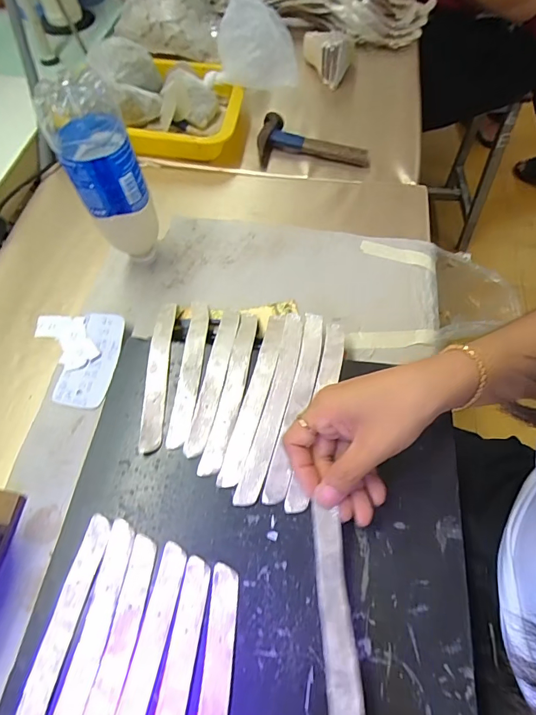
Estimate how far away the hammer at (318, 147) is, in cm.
60.1
